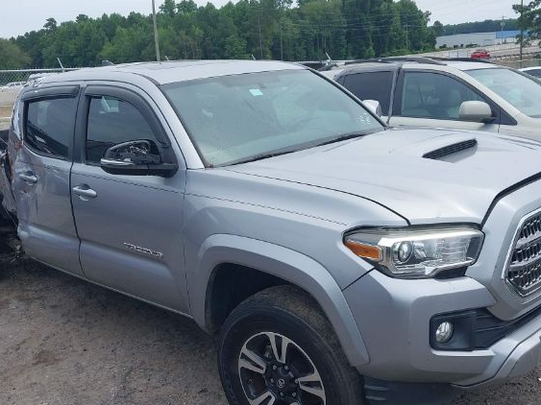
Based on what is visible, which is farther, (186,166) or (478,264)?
(186,166)

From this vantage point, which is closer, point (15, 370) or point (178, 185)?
point (178, 185)

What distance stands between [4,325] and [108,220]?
1.75 m

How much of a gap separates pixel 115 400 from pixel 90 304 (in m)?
1.71

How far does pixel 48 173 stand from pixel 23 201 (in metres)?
0.52

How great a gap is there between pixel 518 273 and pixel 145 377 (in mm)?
2393

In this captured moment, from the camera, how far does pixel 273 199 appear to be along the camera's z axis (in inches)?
123

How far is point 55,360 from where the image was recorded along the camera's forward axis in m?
4.46

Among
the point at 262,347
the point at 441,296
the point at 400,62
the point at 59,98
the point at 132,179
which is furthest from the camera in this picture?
the point at 400,62

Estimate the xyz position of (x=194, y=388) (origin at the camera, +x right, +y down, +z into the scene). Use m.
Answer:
(-0.46, 1.12, 3.96)

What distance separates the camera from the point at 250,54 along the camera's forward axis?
3001 inches

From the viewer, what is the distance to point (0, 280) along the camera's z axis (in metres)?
6.26

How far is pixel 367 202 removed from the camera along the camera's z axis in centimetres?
283

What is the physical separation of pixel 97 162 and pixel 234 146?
103 cm

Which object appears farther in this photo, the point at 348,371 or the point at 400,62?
the point at 400,62

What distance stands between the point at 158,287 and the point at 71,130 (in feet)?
4.50

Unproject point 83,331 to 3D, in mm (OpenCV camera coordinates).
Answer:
(-1395, 962, 4911)

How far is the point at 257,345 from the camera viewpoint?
3.24 meters

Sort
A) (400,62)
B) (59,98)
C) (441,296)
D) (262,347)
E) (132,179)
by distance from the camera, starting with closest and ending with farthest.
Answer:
(441,296) < (262,347) < (132,179) < (59,98) < (400,62)

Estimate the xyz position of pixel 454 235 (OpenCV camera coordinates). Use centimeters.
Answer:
(76, 14, 272)

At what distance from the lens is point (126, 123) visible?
4.10 metres

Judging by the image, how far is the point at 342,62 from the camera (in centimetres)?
822

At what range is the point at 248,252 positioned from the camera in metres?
3.07
